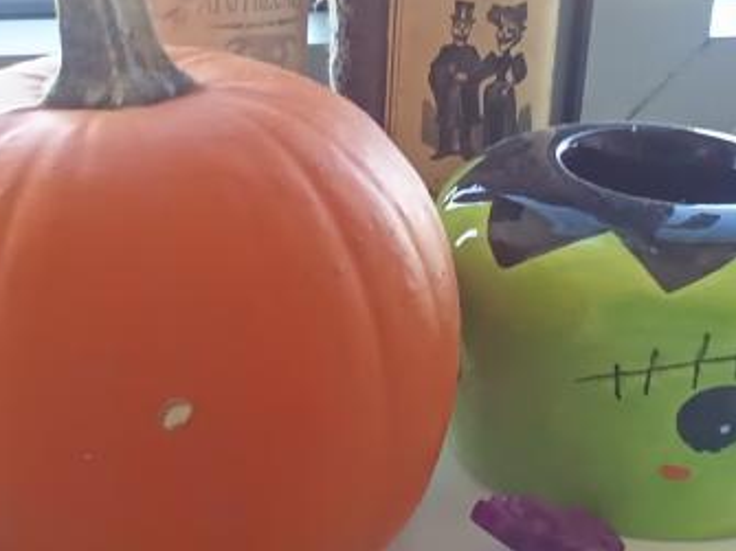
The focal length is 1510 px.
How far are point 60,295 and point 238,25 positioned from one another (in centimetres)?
19

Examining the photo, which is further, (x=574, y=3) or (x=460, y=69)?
(x=574, y=3)

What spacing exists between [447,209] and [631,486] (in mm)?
107

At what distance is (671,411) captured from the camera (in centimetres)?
45

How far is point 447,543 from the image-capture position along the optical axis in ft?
1.58

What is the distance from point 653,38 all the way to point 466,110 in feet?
0.77

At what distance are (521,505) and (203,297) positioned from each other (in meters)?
0.14

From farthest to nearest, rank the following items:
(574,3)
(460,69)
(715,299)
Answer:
1. (574,3)
2. (460,69)
3. (715,299)

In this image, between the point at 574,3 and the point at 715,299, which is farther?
the point at 574,3

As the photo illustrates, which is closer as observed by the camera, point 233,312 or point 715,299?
point 233,312

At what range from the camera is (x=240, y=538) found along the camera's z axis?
39cm

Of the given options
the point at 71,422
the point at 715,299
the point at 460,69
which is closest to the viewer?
the point at 71,422

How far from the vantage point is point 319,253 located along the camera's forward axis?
15.3 inches

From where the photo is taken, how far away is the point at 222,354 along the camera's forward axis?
0.37 m

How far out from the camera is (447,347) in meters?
0.42

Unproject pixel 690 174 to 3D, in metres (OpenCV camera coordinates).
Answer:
(0.11, -0.04, 0.53)

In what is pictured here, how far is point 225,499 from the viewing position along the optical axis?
38cm

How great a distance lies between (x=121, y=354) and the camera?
0.37 m

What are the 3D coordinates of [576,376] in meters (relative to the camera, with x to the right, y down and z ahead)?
(0.06, 0.03, 0.45)

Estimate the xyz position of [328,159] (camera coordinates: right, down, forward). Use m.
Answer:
(-0.01, -0.03, 0.41)

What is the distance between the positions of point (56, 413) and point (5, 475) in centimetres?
2

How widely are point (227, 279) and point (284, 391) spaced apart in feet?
0.10

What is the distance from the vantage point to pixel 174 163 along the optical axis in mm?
386
